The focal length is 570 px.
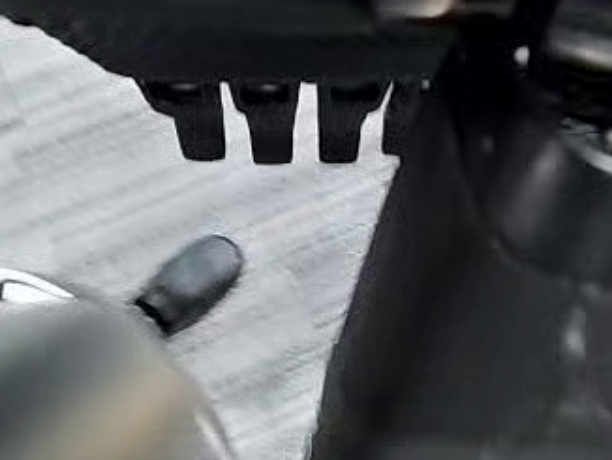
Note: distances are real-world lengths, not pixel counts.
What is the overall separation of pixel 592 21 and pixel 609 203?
0.055ft

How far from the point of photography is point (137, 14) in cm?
6.6

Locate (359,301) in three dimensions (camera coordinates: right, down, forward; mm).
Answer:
(6, 8, 68)

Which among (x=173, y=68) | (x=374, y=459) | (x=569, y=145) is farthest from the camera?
(x=173, y=68)

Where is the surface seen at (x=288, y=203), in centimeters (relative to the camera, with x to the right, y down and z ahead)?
(-1.9, -2.9, 61.2)

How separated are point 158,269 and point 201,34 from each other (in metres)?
0.541

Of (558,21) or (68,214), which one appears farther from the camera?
(68,214)

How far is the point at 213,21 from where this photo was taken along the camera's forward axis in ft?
0.217

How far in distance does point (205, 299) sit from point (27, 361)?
0.494 metres

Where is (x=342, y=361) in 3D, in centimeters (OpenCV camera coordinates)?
(0.5, 1.6, 7.1)

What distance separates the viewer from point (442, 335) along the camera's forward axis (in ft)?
0.180

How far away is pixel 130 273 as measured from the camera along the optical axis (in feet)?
1.966

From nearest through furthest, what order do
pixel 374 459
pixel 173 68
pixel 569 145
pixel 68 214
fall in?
pixel 569 145
pixel 374 459
pixel 173 68
pixel 68 214

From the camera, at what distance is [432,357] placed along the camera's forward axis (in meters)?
0.056

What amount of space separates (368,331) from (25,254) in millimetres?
610

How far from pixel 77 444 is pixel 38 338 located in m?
0.023

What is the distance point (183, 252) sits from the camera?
0.590 m

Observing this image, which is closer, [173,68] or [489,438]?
[489,438]

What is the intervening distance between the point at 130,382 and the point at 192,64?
0.201 ft

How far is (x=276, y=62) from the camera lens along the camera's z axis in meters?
0.088

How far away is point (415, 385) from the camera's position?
5.8 centimetres

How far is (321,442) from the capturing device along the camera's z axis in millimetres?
77
